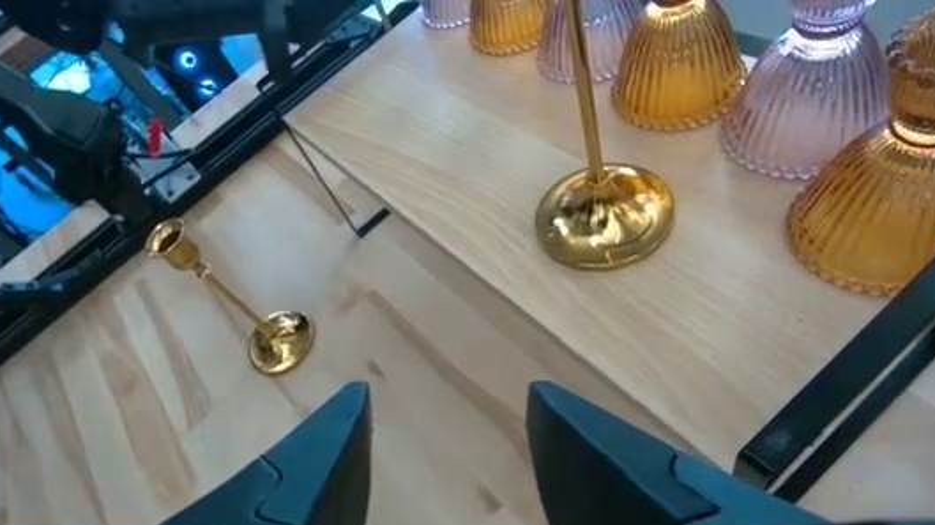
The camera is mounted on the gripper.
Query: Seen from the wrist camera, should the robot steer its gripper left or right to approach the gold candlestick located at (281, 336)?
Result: Left
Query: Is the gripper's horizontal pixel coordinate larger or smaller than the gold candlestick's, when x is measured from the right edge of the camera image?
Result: Smaller
